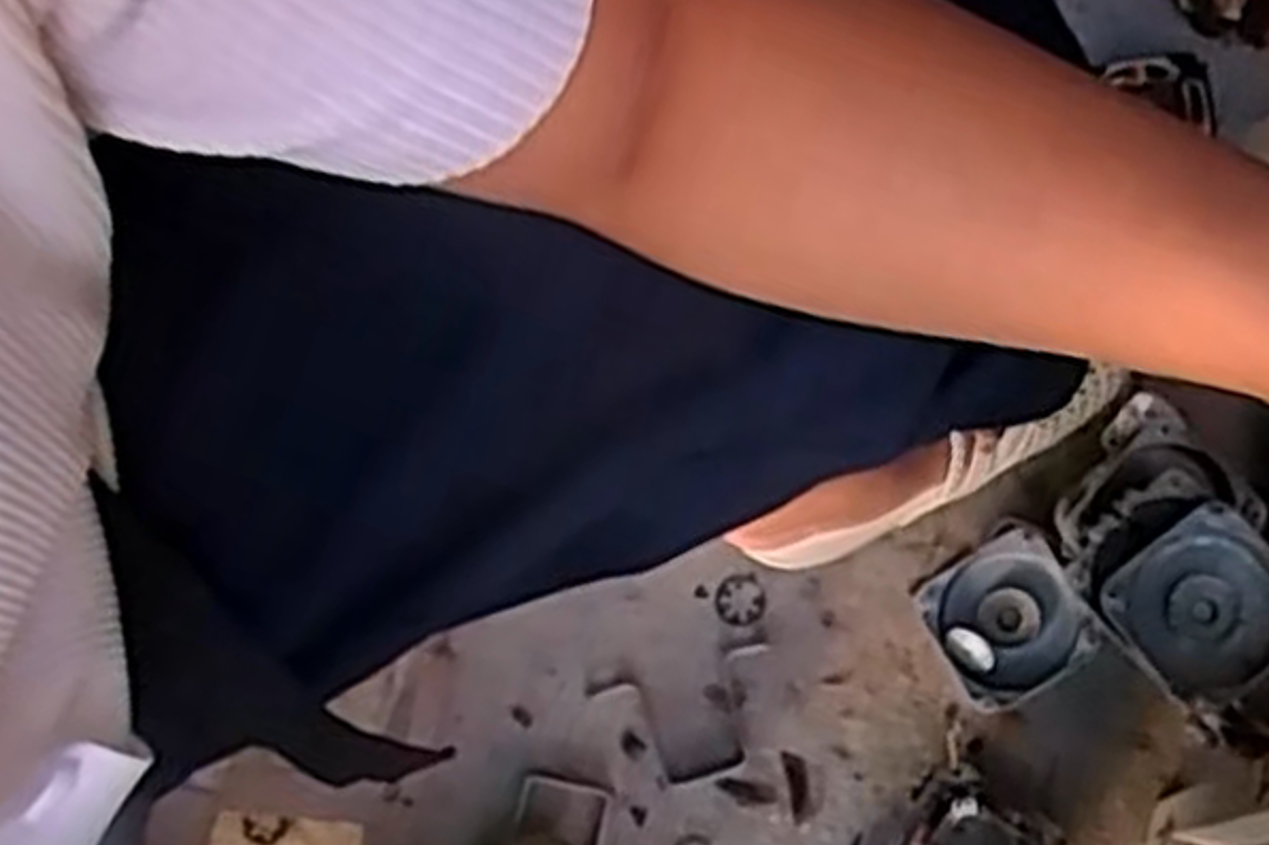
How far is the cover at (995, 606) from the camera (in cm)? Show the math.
Edge pixels: (964, 554), (1047, 687)
True span ≈ 8.8 cm
Span in pixels = √((1047 − 964)² + (687 − 554)²) = 157 px
Focal length ≈ 1550 px
Depth = focal length × true span ÷ span in pixels = 1550 × 8.8 ÷ 157 = 86.9 cm
